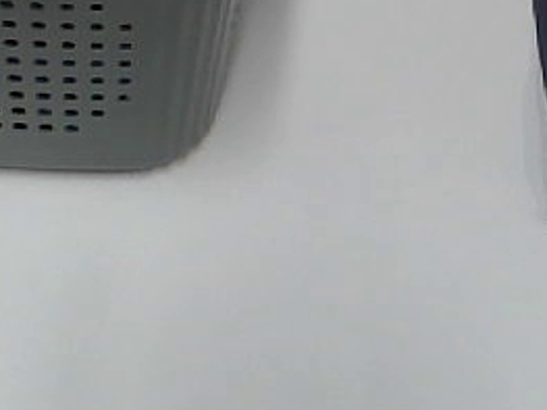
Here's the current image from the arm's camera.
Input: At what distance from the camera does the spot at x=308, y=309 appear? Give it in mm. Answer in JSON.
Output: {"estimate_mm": 419}
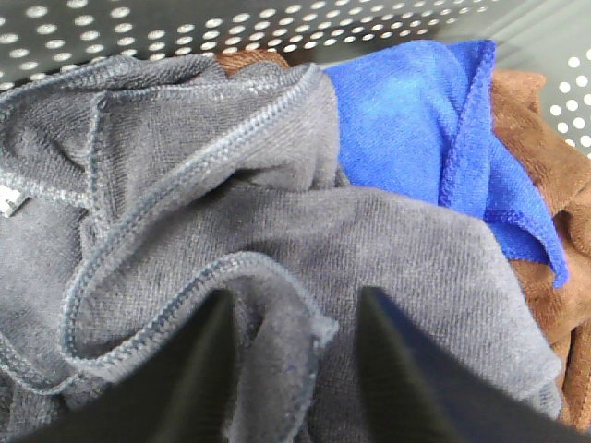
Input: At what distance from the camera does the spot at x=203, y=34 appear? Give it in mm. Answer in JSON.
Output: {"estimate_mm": 169}
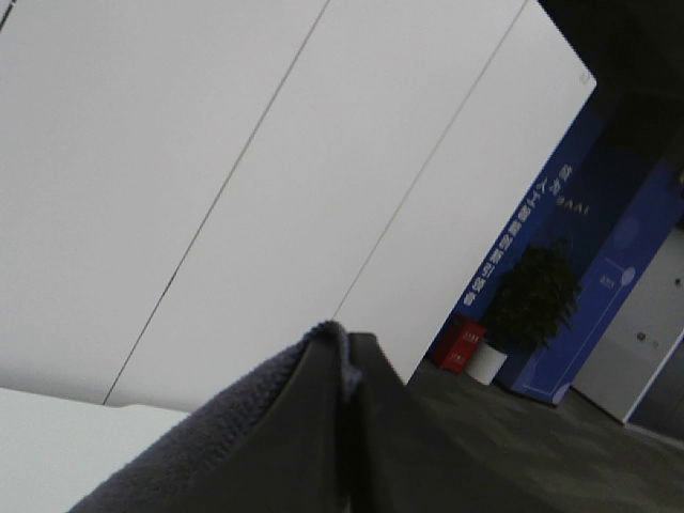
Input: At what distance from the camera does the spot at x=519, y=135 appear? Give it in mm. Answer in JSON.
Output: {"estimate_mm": 1314}
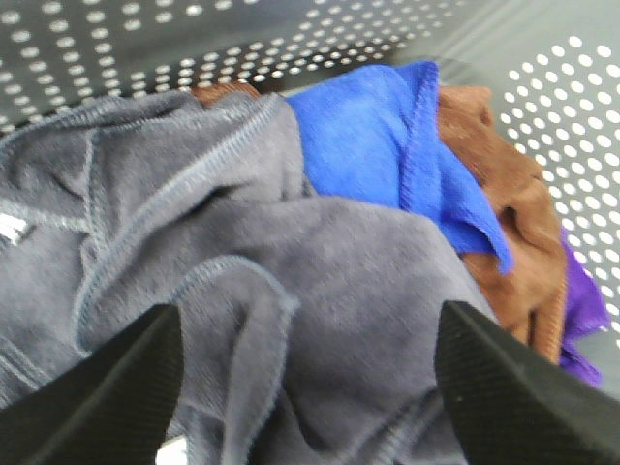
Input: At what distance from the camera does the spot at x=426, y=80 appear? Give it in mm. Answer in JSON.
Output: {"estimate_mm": 231}
